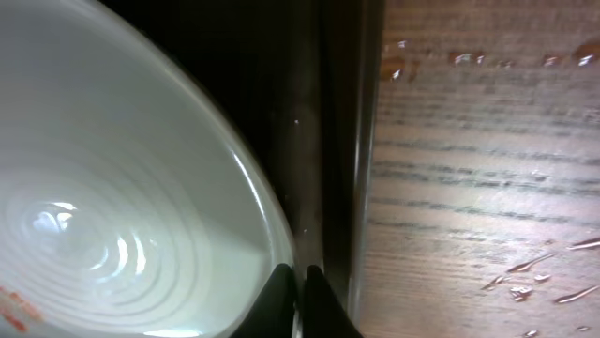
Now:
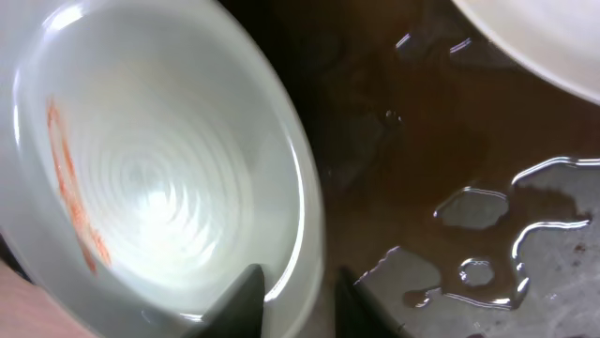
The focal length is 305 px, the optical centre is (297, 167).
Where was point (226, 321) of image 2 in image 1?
on the gripper
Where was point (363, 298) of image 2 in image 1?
on the gripper
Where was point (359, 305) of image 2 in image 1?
on the gripper
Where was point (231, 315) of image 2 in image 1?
on the gripper
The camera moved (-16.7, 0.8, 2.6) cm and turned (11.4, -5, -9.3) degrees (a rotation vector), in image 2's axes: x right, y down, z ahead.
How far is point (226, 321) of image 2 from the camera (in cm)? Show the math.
Match in image 1: it moves with the camera, so can't triangulate
Depth ~ 6.0 cm
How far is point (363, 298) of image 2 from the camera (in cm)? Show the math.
Match in image 1: it moves with the camera, so can't triangulate
Depth ~ 7.0 cm
